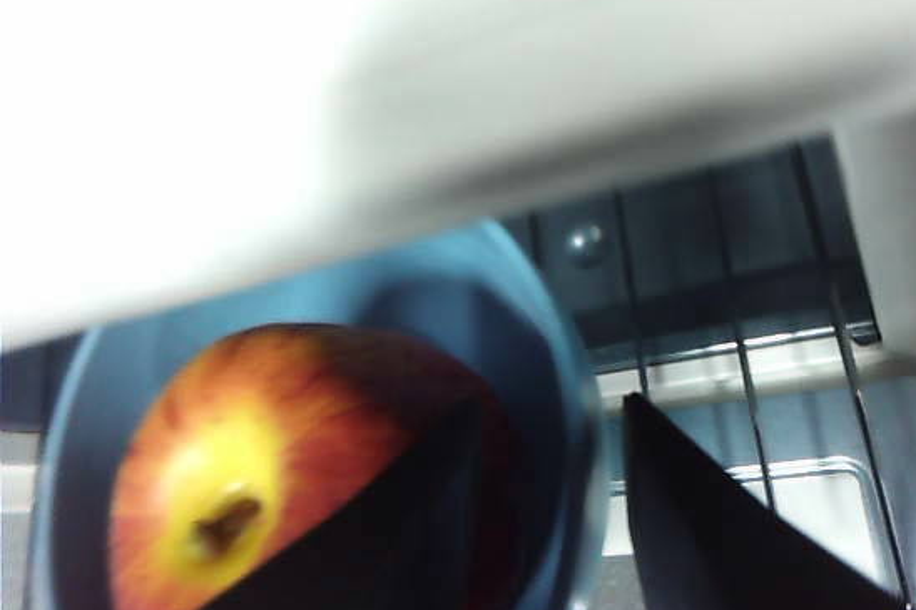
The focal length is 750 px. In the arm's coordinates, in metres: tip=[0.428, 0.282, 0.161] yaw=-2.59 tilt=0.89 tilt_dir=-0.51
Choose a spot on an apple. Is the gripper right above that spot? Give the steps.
Apple: pixel (284, 416)
Going straight down, the gripper lands at: (554, 420)
Error right in the picture ≈ -0.037 m
Error up in the picture ≈ -0.001 m
Picture right, in the arm's axes = (cos(yaw), sin(yaw)) = (cos(-2.59), sin(-2.59)) = (-0.852, -0.524)
Picture up, in the arm's axes = (-sin(yaw), cos(yaw)) = (0.524, -0.852)
Move = error right * picture right + error up * picture up = -0.037 * (-0.852, -0.524) + (-0.001) * (0.524, -0.852) = (0.031, 0.020) m
Target = tip + move = (0.428, 0.282) + (0.031, 0.020) = (0.459, 0.302) m
Length of the move = sqrt(0.031^2 + 0.020^2) = 0.037 m
Lined up (within 0.02 m)? 0.037 >= 0.02, so no
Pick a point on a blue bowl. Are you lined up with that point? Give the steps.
Blue bowl: pixel (462, 288)
Going straight down, the gripper lands at: (554, 420)
Error right in the picture ≈ -0.029 m
Error up in the picture ≈ 0.029 m
Picture right, in the arm's axes = (cos(yaw), sin(yaw)) = (cos(-2.59), sin(-2.59)) = (-0.852, -0.524)
Picture up, in the arm's axes = (-sin(yaw), cos(yaw)) = (0.524, -0.852)
Move = error right * picture right + error up * picture up = -0.029 * (-0.852, -0.524) + 0.029 * (0.524, -0.852) = (0.040, -0.010) m
Target = tip + move = (0.428, 0.282) + (0.040, -0.010) = (0.468, 0.272) m
Length of the move = sqrt(0.040^2 + (-0.010)^2) = 0.041 m
Lined up (within 0.02 m)? 0.041 >= 0.02, so no
